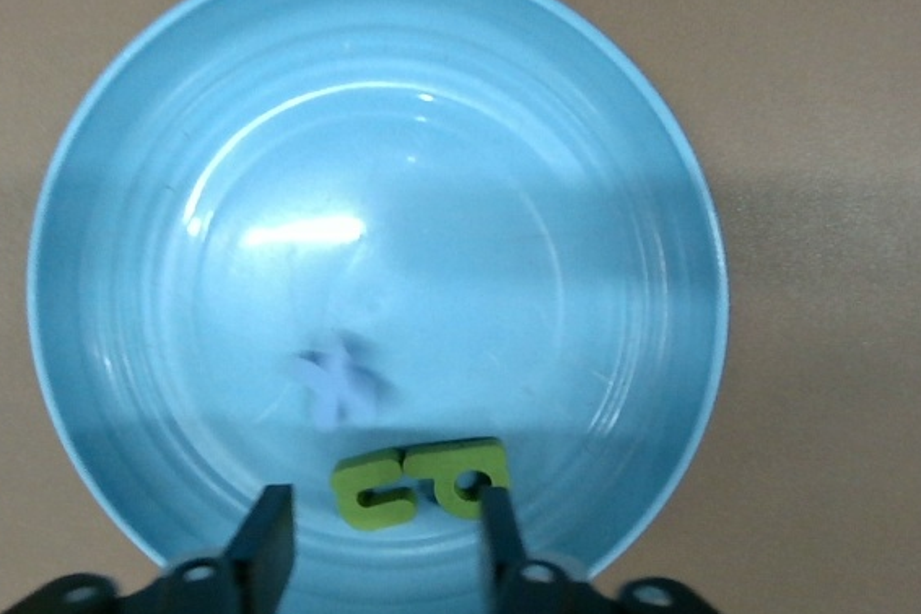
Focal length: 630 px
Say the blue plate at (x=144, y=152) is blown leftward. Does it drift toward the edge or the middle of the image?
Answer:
The edge.
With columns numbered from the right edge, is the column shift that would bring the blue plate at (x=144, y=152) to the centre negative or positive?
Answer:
Negative.
